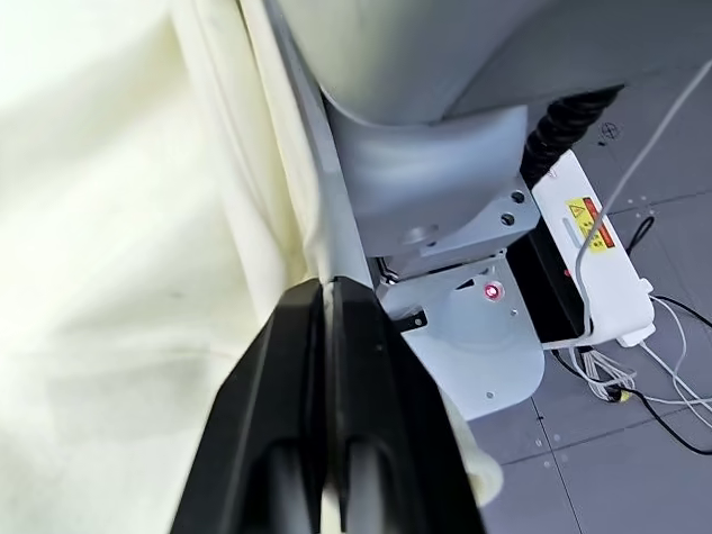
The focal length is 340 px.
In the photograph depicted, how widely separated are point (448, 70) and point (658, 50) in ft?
0.236

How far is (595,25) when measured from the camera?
0.090m

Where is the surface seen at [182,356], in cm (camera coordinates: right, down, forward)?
(-5.3, 2.8, 10.3)

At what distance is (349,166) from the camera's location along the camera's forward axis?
121 mm

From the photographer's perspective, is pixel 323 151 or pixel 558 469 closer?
pixel 323 151

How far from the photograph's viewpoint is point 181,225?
0.109 m

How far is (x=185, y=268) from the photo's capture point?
0.105m

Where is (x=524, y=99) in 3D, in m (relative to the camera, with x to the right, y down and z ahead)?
(0.052, -0.051, 0.108)

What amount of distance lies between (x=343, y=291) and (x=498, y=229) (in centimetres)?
17.3

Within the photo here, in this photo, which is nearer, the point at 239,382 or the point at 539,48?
the point at 239,382

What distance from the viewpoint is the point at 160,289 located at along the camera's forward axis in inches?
4.09

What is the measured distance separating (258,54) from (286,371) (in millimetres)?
98

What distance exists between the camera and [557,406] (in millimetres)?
813

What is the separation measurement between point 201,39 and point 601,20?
119 mm

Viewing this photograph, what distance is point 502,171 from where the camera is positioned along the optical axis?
14.8 cm

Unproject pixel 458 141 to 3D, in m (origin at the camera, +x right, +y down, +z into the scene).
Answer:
(0.039, -0.048, 0.133)

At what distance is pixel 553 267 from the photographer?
0.625 metres

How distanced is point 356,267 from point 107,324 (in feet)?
0.249

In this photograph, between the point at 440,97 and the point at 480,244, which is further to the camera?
the point at 480,244

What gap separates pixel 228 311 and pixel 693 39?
0.166m

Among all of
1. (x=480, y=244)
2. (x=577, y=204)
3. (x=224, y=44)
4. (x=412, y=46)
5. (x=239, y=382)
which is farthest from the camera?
(x=577, y=204)

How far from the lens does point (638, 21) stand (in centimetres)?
9.3

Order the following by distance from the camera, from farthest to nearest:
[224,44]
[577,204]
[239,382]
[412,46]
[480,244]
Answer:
[577,204] → [480,244] → [224,44] → [412,46] → [239,382]
